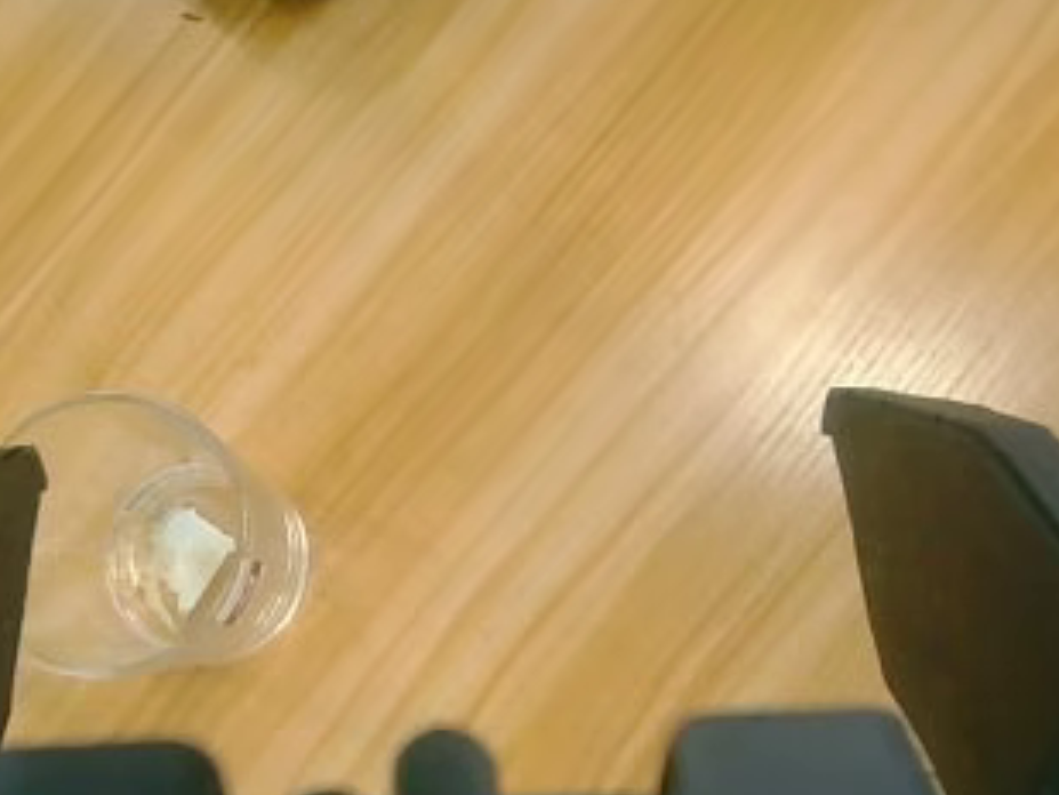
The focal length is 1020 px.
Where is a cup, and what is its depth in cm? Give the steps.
Position in the image: (166, 567)
Opposite edges: (155, 402), (168, 666)
Size in the image = sqrt((168 - 155)**2 + (666 - 402)**2) = 264 px
Physical size ~ 8.7 cm
Depth = focal length * physical size / size in the image = 1020 * 8.7 / 264 = 33.6 cm
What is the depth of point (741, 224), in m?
0.329
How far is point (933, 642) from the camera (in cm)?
9.9
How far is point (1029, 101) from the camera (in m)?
0.324
